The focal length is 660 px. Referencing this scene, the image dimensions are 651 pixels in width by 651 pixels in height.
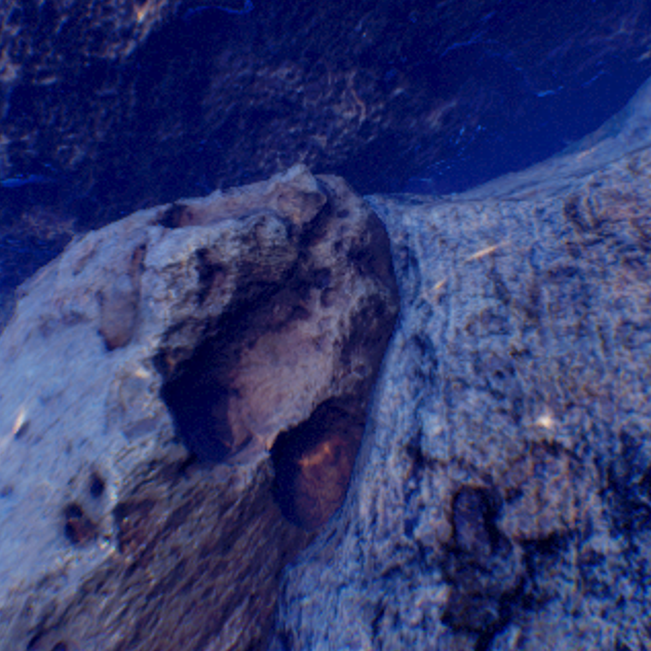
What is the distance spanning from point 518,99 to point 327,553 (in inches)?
146

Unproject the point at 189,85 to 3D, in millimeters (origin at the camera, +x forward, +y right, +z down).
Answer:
(3936, -849, -1514)

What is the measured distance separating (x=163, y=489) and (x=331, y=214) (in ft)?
6.06

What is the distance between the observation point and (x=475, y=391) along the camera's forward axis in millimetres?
3129

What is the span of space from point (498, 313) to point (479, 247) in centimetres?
54

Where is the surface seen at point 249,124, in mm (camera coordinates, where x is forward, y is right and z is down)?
(4347, -522, -1393)

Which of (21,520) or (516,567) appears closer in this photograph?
(516,567)

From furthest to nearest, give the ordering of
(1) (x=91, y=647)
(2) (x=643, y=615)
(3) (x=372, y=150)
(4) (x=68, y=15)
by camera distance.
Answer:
1. (3) (x=372, y=150)
2. (4) (x=68, y=15)
3. (1) (x=91, y=647)
4. (2) (x=643, y=615)

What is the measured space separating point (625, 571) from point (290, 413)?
6.20 ft

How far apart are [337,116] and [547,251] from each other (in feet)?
5.73

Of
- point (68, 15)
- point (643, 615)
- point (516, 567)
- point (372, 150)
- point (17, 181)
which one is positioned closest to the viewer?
point (643, 615)

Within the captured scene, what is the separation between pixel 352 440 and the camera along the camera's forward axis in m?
3.88

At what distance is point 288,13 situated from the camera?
147 inches

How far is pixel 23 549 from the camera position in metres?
3.12

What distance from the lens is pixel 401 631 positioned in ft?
8.79

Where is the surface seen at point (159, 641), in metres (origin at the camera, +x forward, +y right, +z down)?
(3.15, -0.74, 1.37)

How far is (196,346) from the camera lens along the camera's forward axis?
349 cm

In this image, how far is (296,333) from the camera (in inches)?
150

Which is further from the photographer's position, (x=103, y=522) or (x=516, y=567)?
(x=103, y=522)

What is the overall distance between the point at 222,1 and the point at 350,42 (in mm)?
855

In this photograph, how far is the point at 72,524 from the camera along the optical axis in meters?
3.13

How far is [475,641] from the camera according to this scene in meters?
2.46
